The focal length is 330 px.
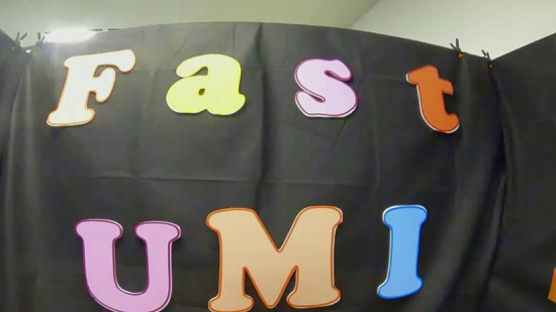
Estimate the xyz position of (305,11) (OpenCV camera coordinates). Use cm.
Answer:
(25.3, -124.9, 223.2)

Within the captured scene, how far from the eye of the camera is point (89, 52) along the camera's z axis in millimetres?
907

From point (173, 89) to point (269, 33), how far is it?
0.37 meters

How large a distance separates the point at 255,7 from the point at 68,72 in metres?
1.70

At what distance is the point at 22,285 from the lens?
0.63m

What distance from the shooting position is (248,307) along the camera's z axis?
71.2 cm

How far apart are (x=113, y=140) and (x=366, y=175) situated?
0.69 metres

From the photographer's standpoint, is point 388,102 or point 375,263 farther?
point 388,102

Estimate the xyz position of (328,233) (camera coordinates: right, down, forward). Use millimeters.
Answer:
(130, 217, 787)

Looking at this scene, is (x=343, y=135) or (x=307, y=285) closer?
(x=307, y=285)

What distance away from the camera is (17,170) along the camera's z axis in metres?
0.73

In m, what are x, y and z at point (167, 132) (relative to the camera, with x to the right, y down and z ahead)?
(-0.291, -0.077, 0.826)

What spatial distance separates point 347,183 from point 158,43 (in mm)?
744

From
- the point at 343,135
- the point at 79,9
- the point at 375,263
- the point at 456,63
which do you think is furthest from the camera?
the point at 79,9

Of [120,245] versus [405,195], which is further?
[405,195]

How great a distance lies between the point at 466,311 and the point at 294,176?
0.77 metres

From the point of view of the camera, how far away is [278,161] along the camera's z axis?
2.728 feet

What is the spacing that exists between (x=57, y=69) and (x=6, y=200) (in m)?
0.52

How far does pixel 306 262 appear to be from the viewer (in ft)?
2.49

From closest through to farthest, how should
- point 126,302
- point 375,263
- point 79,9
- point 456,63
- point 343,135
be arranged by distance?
point 126,302, point 375,263, point 343,135, point 456,63, point 79,9

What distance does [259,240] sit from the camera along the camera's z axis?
0.75 m

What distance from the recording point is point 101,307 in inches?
26.20

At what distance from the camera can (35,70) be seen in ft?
2.82
